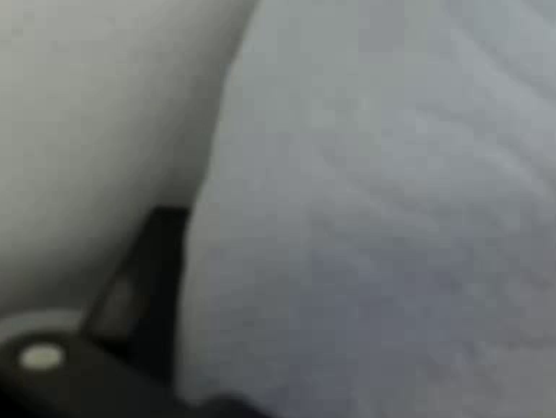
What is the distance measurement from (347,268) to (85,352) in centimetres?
3.3

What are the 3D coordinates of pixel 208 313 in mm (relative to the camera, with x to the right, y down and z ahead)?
(-9, 13, 132)

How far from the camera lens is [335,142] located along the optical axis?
13.0 centimetres

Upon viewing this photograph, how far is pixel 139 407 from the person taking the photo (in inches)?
4.05

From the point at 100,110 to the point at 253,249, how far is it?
29 mm

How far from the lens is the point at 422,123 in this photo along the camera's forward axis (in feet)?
0.417

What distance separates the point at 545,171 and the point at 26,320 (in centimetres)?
7.4

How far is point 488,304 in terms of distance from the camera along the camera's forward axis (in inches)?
4.85

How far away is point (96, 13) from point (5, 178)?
25mm

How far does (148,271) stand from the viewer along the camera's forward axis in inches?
5.23

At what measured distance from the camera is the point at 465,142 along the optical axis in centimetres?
12.6

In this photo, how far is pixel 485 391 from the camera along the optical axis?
0.399 feet

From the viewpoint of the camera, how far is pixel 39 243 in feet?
0.478

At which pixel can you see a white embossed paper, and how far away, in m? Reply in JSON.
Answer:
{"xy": [497, 181], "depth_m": 0.125}

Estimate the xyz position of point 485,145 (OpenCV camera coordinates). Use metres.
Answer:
(0.025, -0.008, 0.125)
